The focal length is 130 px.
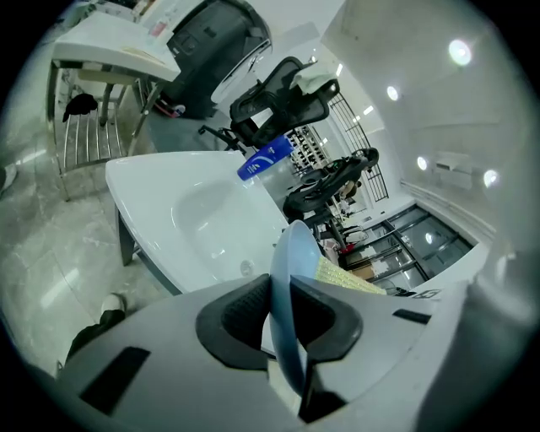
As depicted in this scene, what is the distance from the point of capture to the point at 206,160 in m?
0.276

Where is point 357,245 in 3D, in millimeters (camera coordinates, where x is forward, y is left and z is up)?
(4590, -3447, -1263)

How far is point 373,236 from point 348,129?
473.3 cm

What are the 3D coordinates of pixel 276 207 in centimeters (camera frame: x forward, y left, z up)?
(49.1, -1.2, 2.8)

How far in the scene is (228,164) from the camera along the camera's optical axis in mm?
348

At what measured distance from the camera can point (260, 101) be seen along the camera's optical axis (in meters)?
0.765

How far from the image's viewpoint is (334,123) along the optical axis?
4.392 meters

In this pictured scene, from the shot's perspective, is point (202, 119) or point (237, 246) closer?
point (237, 246)

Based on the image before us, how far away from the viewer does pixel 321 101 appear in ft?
2.278

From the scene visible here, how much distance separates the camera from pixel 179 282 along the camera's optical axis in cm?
13.7

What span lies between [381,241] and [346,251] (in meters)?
1.517

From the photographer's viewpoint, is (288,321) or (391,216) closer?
(288,321)

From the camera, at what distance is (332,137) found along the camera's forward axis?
468.1 centimetres

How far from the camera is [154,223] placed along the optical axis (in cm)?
13.9

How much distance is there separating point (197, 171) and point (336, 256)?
16.951ft

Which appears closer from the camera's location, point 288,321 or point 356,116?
point 288,321

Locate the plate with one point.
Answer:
(297,248)

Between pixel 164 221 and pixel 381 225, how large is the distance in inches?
266.55
